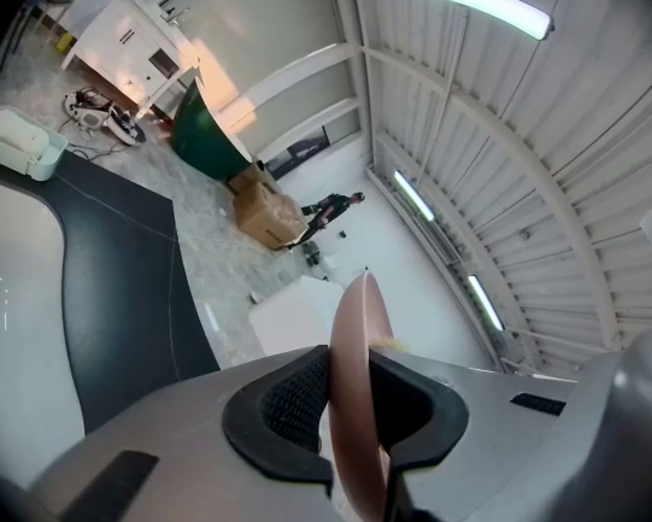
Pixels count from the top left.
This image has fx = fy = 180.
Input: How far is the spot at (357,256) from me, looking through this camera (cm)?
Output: It's 441.0 cm away.
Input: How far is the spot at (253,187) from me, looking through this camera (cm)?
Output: It's 221.8 cm away.
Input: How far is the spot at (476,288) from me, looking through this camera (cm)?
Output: It's 263.7 cm away.
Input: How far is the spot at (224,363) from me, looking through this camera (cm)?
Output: It's 96.1 cm away.
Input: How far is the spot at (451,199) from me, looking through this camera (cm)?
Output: It's 262.9 cm away.
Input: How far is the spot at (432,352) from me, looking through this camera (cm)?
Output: It's 368.6 cm away.
